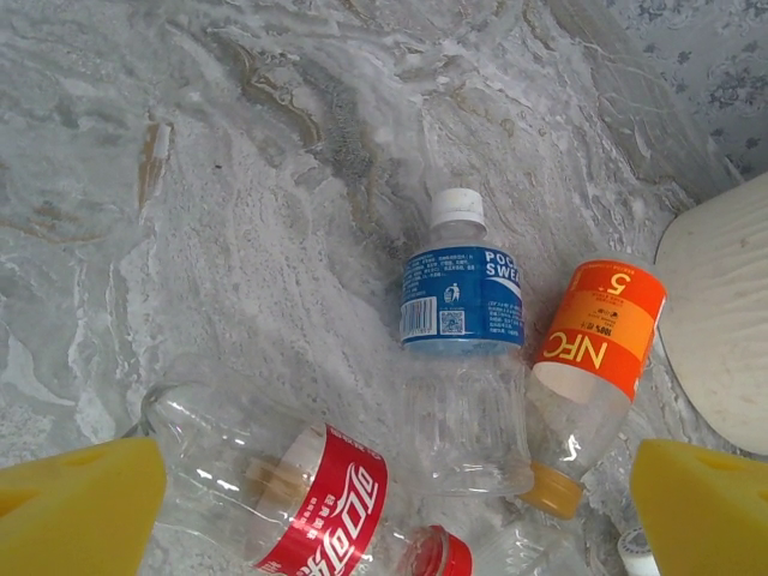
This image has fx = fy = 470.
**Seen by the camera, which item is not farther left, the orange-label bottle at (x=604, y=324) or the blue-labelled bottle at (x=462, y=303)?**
The orange-label bottle.

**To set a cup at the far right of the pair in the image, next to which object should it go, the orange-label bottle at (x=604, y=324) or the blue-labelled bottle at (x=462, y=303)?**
The orange-label bottle.

